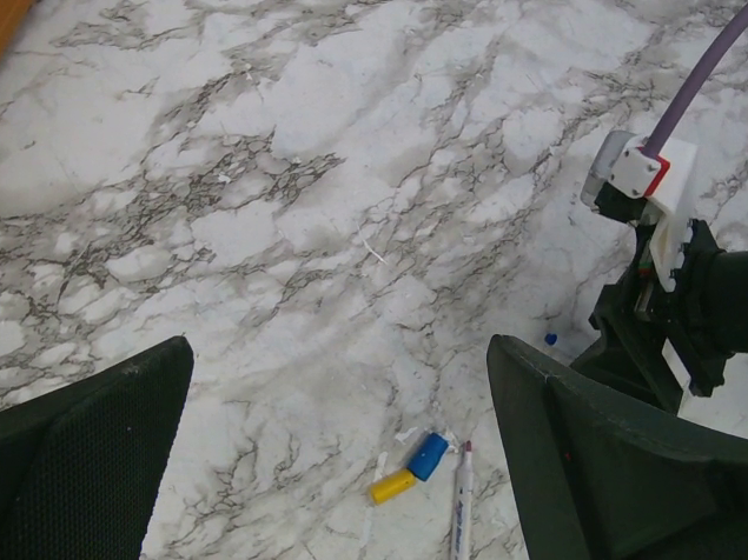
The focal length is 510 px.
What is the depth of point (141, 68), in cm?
36.8
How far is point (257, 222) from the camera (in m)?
0.365
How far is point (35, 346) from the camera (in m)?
0.313
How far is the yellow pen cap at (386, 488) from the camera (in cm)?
34.0
